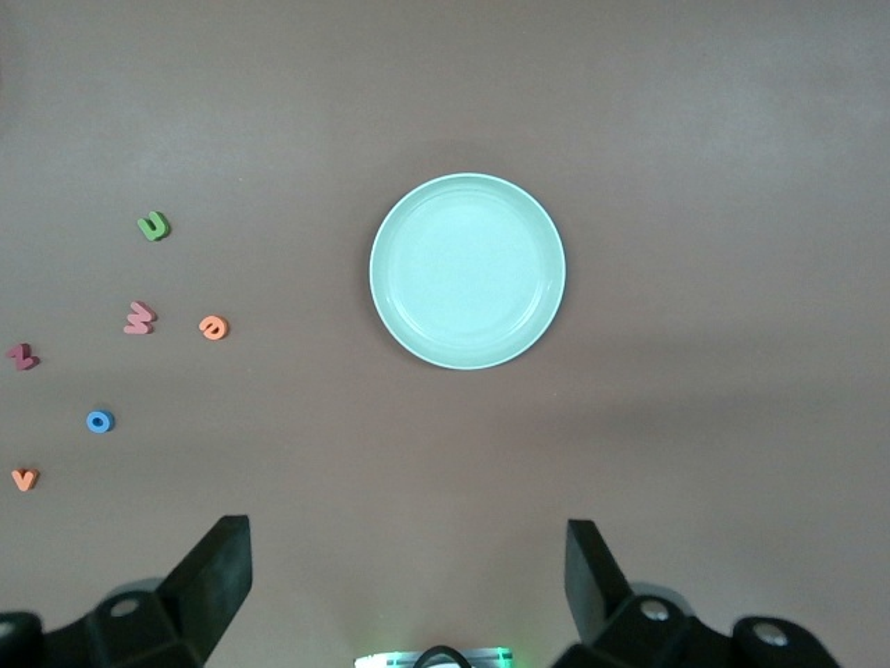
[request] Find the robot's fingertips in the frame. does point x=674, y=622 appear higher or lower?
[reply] Lower
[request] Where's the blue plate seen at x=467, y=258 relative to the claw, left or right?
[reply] Right
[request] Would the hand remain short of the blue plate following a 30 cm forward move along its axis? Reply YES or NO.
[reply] YES
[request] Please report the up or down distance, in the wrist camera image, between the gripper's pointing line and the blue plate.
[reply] 9.4 cm up
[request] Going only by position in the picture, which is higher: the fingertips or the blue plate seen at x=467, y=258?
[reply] The blue plate seen at x=467, y=258
